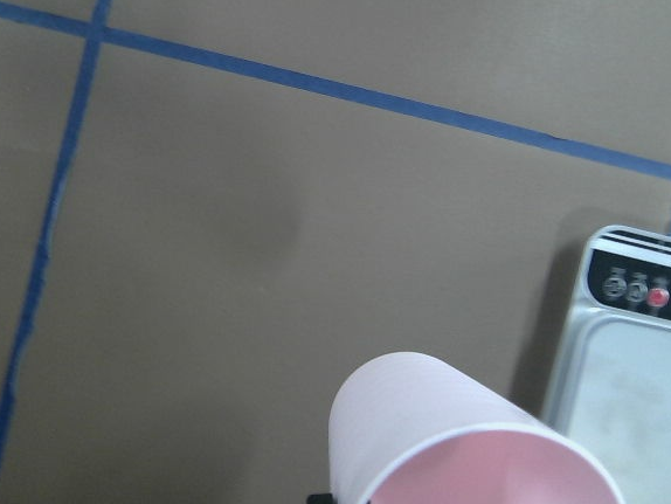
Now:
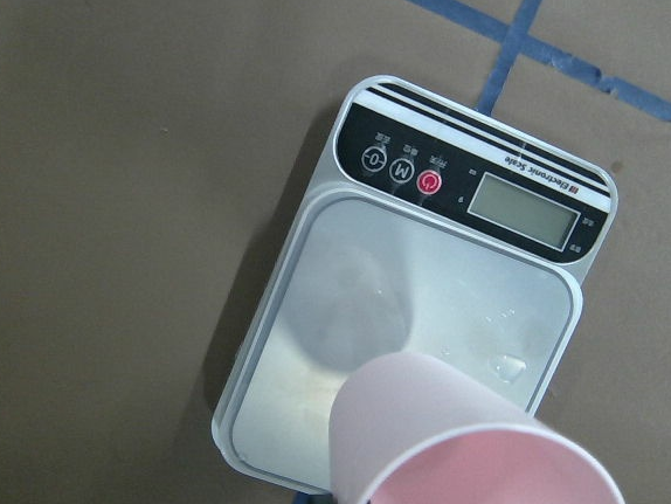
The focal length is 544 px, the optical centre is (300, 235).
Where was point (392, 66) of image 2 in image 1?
[602, 211]
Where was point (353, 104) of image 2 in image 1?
[593, 250]
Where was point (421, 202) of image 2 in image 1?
[656, 314]
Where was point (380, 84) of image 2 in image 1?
[610, 232]
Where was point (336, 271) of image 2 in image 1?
[610, 378]
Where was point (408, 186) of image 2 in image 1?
[644, 303]
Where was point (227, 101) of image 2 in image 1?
[488, 259]
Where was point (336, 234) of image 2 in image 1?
[605, 349]
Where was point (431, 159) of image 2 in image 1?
[656, 280]
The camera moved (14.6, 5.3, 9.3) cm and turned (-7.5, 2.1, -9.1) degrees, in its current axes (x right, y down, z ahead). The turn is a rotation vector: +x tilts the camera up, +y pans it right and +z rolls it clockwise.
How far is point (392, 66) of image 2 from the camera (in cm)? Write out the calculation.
Same point in image 1: (602, 211)
Lens distortion: small
With the camera's turn undone = (602, 211) rotated by (7.5, -2.1, 9.1) degrees = (585, 187)
Disparity in x = 585 - 392 = 193 px
Pixels from centre = 585 - 300 = 285 px
Depth = (focal length * move right - pixels from centre * move ahead) / disparity = (544 * 14.6 - 285 * 9.3) / 193 = (7942.4 - 2650.5) / 193 = 5291.9 / 193 = 27.4 cm
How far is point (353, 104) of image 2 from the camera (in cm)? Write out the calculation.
Same point in image 1: (593, 250)
Lens distortion: small
With the camera's turn undone = (593, 250) rotated by (7.5, -2.1, 9.1) degrees = (567, 223)
Disparity in x = 567 - 353 = 214 px
Pixels from centre = 567 - 300 = 267 px
Depth = (focal length * move right - pixels from centre * move ahead) / disparity = (544 * 14.6 - 267 * 9.3) / 214 = (7942.4 - 2483.1) / 214 = 5459.3 / 214 = 25.5 cm
